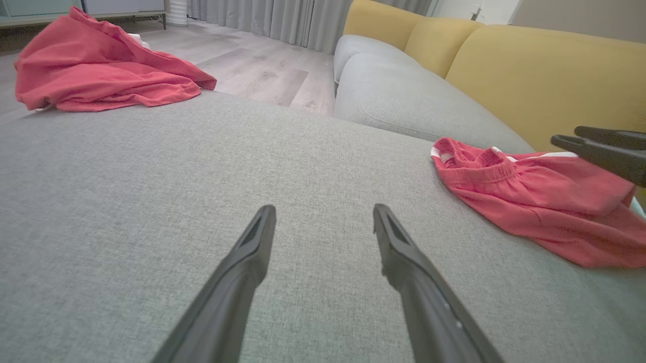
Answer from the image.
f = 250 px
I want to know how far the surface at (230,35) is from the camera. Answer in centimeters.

Approximately 280 cm.

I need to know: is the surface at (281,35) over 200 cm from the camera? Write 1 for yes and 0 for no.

1

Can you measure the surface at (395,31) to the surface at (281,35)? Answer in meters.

Approximately 1.62 m.

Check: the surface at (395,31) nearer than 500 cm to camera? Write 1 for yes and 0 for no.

1

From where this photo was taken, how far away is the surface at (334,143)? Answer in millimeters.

That's 321 mm.

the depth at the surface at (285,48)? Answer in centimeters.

Depth: 289 cm.

